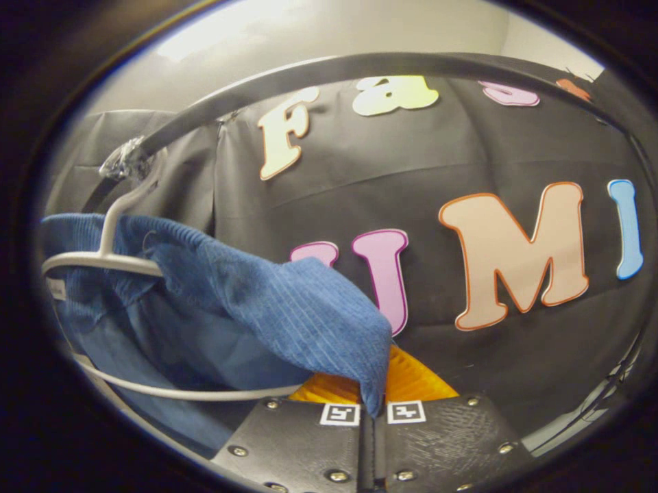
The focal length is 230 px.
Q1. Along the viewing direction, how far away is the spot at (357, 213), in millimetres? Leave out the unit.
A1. 463

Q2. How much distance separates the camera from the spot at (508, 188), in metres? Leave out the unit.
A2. 0.308

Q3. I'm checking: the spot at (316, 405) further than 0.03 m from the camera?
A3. yes

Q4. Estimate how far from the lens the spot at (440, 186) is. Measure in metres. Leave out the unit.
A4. 0.376

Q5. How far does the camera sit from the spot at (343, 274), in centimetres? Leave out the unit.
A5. 48.0

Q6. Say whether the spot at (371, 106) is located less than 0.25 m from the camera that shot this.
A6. no

